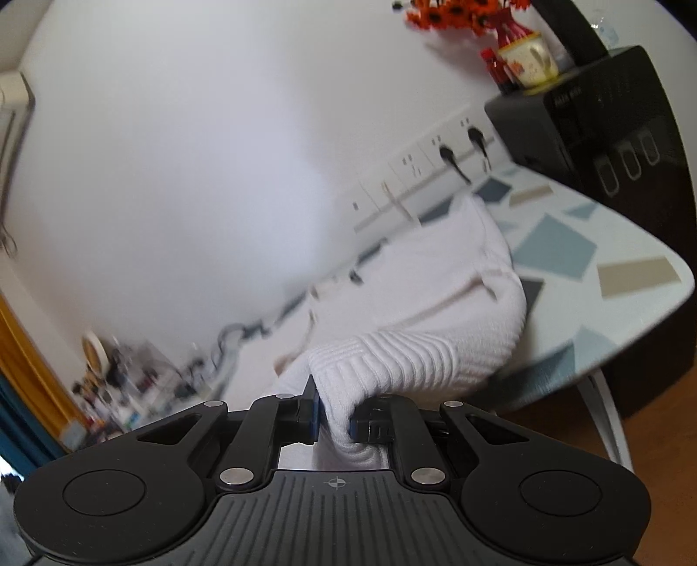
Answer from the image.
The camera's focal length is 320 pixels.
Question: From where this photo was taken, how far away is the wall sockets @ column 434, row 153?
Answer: approximately 70.2 centimeters

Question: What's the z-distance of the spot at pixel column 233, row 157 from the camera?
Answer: approximately 79.2 centimeters

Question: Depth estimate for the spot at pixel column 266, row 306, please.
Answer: approximately 97.7 centimeters

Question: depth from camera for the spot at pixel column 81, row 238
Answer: approximately 98.4 centimeters

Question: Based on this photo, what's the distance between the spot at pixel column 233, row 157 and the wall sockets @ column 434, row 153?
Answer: approximately 51.7 centimeters

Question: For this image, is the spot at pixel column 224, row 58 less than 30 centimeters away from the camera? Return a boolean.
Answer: false

